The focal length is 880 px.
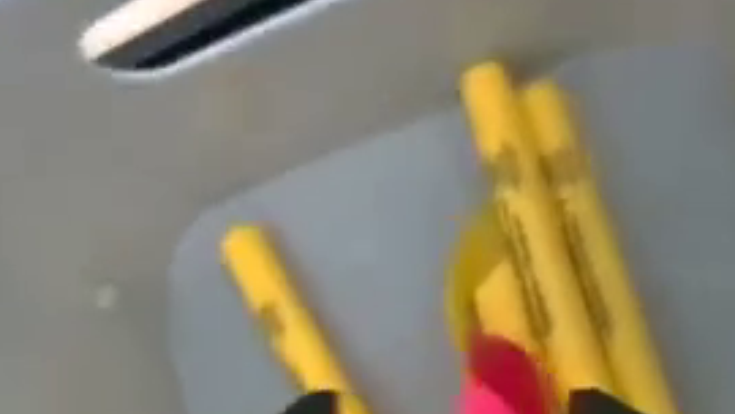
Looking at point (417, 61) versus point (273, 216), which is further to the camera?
point (273, 216)

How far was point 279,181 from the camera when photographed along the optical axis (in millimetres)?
176

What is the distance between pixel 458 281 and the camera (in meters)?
0.16

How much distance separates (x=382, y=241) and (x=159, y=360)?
0.168 ft

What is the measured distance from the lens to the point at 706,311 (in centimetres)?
14.6

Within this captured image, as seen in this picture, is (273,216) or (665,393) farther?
(273,216)

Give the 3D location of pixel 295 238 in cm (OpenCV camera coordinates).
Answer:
(-1.4, 0.6, 17.3)

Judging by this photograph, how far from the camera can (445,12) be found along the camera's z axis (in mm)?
134

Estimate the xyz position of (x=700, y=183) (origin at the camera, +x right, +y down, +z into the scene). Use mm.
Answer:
(57, -4, 150)

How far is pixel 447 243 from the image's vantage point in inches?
6.37

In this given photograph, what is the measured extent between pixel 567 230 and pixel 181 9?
0.296 feet

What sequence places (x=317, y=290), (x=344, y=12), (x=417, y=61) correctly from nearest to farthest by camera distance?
(x=344, y=12), (x=417, y=61), (x=317, y=290)

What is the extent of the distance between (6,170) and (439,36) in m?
0.07

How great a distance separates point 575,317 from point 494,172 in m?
0.03

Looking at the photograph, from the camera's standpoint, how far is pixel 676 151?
0.15 metres

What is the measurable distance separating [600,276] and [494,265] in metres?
0.02

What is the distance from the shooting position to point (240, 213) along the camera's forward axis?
0.18 meters

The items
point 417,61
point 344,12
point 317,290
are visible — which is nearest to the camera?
point 344,12

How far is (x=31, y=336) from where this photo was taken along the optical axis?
0.14m

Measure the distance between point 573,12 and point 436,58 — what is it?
0.02 metres

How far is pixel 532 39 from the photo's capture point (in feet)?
0.49

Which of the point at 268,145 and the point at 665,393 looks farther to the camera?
the point at 268,145

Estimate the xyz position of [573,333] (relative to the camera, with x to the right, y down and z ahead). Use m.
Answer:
(0.032, 0.020, 0.137)
